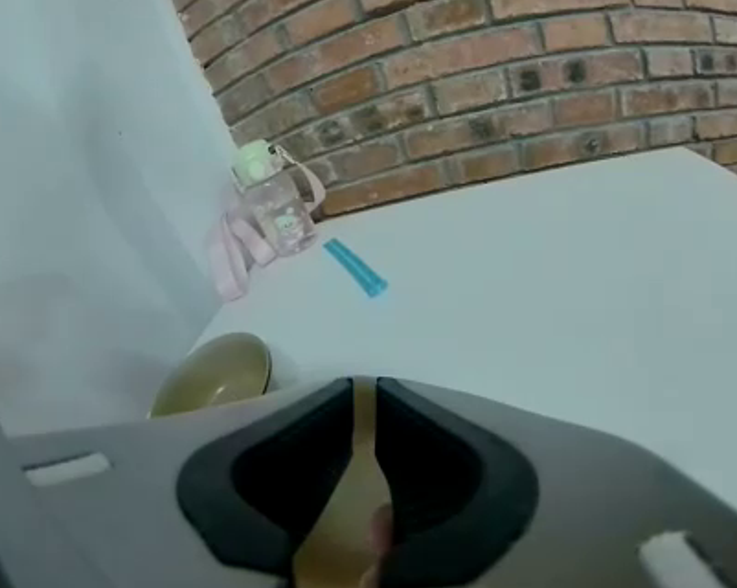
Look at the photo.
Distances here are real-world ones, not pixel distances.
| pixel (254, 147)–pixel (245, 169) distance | 0.04 m |
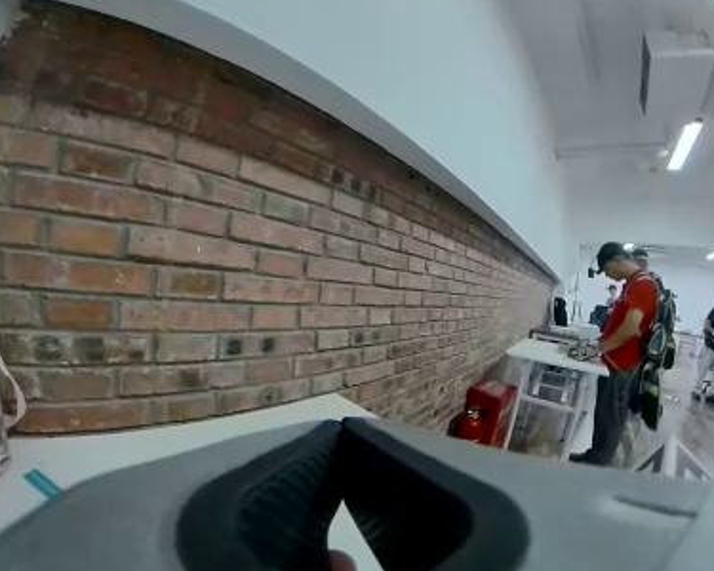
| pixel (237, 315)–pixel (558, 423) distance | 3.38 m |
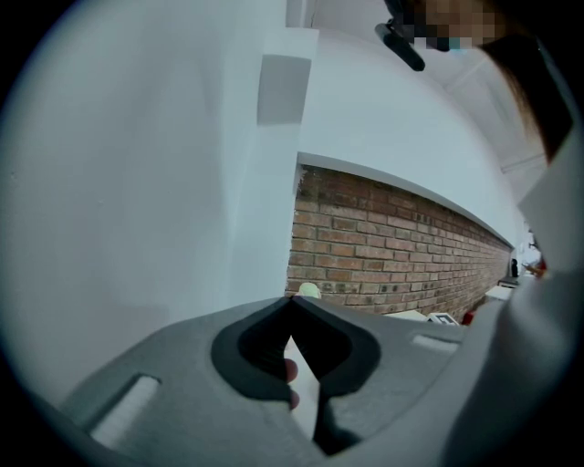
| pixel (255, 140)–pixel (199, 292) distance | 0.45 m |
